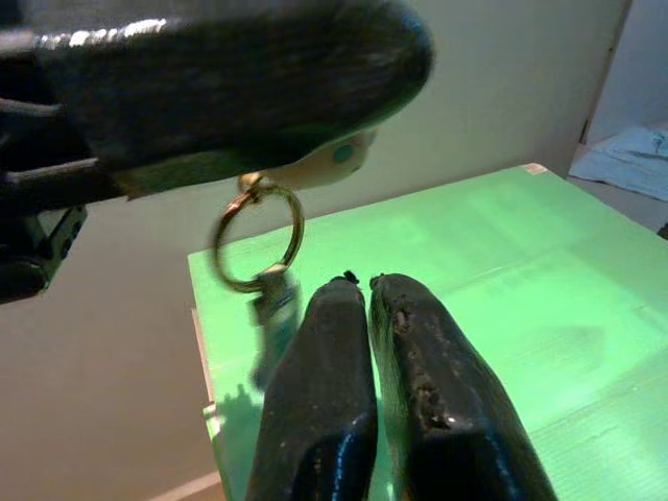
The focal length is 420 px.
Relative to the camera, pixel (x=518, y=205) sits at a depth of 0.485 m.
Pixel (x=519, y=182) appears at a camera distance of 0.522 m.
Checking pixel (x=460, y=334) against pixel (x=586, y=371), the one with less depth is pixel (x=460, y=334).
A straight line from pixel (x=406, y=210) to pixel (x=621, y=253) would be 0.220 m long.
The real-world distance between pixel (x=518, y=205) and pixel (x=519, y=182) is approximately 0.052 m.
